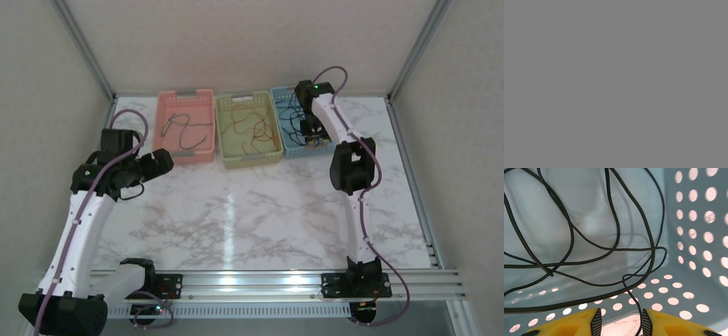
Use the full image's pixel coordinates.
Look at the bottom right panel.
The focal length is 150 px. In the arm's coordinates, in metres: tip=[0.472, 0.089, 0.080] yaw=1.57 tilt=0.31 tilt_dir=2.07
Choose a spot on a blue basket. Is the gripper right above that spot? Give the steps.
Blue basket: at (703, 262)
Where the gripper would land: (605, 274)
Gap right in the image ≈ 0.074 m
Gap up in the image ≈ 0.024 m
Image right, in the arm's axes = (cos(yaw), sin(yaw)) = (cos(1.57), sin(1.57)) = (0.001, 1.000)
Image up, in the arm's axes = (-sin(yaw), cos(yaw)) = (-1.000, 0.001)
Move = gap right × image right + gap up × image up = 0.074 × (0.001, 1.000) + 0.024 × (-1.000, 0.001) = (-0.024, 0.074) m
Goal = tip + move = (0.472, 0.089) + (-0.024, 0.074) = (0.448, 0.163) m
Distance to move = √((-0.024)² + 0.074²) = 0.078 m
Lined up (within 0.02 m)? 0.078 ≥ 0.02, so no
